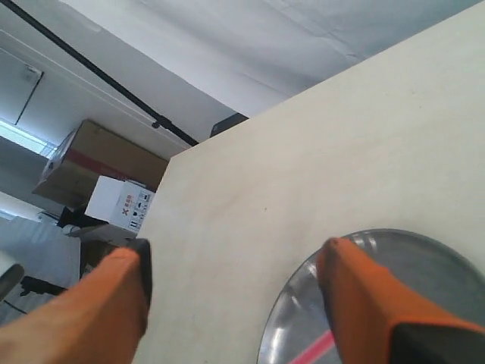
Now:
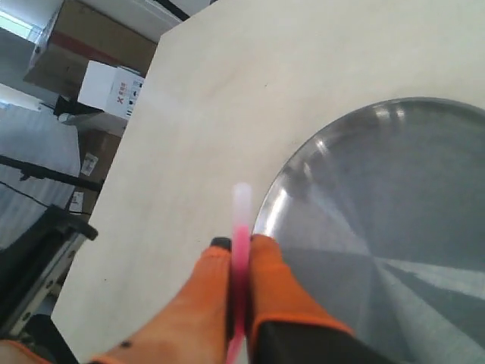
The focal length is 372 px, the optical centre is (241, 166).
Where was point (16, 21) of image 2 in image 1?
[33, 140]
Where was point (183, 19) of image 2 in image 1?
[189, 143]
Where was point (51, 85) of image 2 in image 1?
[58, 197]
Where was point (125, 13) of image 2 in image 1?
[135, 134]
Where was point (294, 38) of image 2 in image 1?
[288, 170]
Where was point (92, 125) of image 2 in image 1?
[95, 236]
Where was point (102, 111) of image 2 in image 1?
[107, 222]
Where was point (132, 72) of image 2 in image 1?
[138, 185]
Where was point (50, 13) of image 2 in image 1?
[66, 132]
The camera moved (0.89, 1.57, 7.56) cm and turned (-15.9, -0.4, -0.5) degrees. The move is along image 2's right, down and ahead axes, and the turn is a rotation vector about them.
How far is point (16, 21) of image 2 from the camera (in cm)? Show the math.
In image 1: (33, 140)
Lens distortion: small
Corrected for the turn = (33, 140) rotated by (15.9, 0.4, 0.5) degrees = (24, 30)
Parallax in y = 30 - 21 = 9 px, too small to triangulate
Depth by eye ~ 217.2 cm
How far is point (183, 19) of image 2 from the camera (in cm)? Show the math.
In image 1: (189, 143)
Lens distortion: small
Corrected for the turn = (189, 143) rotated by (15.9, 0.4, 0.5) degrees = (189, 34)
Parallax in y = 34 - 19 = 15 px
Pixels from centre = 34 - 166 = -132 px
Depth = (focal length * move down - pixels from centre * move ahead) / parallax = (372 * 1.57 - (-132) * 7.56) / 15 = (584.04 - (-997.92)) / 15 = 1581.96 / 15 = 105.5 cm
